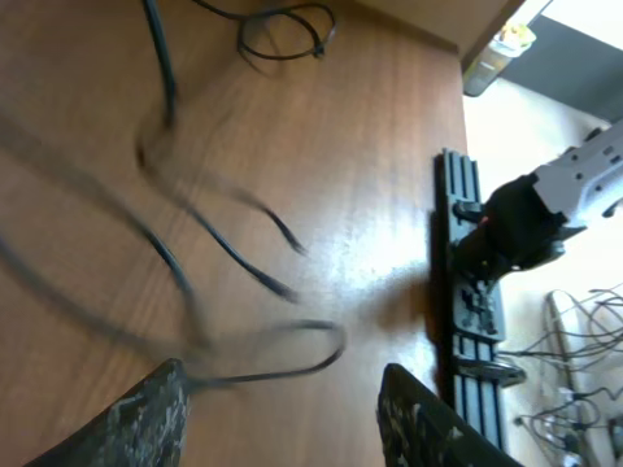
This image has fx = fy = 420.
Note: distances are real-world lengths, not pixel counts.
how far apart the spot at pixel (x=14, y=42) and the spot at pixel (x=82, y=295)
~36.3 centimetres
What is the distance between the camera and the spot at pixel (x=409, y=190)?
~61.8 centimetres
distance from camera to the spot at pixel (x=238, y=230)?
~48.5 centimetres
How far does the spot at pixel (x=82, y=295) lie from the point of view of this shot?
~39.2 centimetres
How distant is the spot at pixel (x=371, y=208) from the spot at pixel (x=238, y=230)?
~19.1 centimetres
